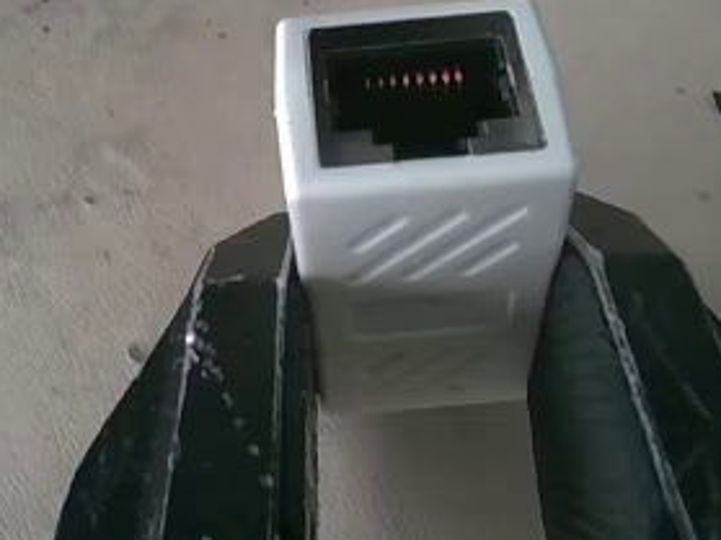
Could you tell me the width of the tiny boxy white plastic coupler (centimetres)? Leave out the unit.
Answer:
2
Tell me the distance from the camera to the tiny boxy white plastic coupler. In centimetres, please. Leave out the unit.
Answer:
8
